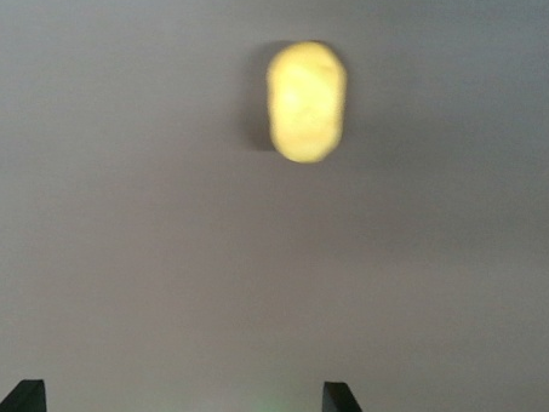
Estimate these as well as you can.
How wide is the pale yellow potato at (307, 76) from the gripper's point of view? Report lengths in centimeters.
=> It measures about 5.5 centimeters.
